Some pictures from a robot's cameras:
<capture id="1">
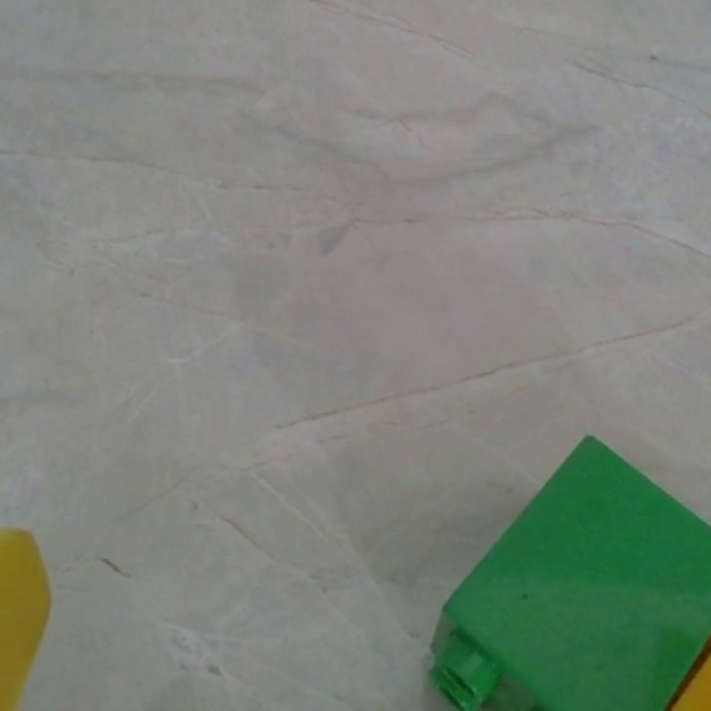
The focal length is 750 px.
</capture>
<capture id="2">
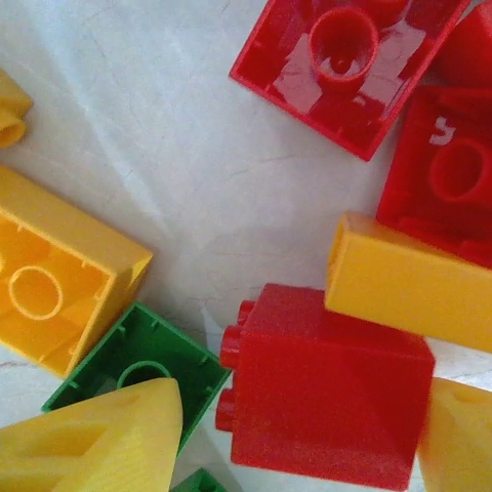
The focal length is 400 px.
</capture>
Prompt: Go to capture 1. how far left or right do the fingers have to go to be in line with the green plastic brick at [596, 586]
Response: Right: 27 mm

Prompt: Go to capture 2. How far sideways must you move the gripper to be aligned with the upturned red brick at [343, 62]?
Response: Right: 11 mm

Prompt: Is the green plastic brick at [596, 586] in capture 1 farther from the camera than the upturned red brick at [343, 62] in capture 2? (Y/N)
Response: Y

